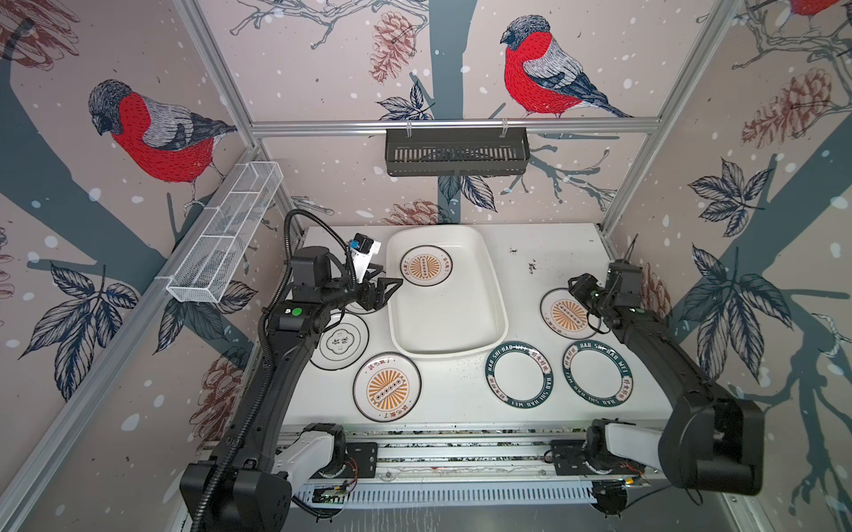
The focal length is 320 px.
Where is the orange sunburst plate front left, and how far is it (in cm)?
(387, 386), 85.7 cm
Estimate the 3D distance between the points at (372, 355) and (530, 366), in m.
0.439
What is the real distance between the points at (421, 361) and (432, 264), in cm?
34.2
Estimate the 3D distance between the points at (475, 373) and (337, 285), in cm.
47.8
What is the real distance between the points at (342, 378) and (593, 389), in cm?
66.6
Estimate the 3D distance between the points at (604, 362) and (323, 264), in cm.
79.2
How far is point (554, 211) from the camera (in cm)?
123.0
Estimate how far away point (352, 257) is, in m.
0.623
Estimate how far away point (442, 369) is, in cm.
88.9
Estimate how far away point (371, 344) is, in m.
0.945
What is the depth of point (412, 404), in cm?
81.8
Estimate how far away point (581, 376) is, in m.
0.865
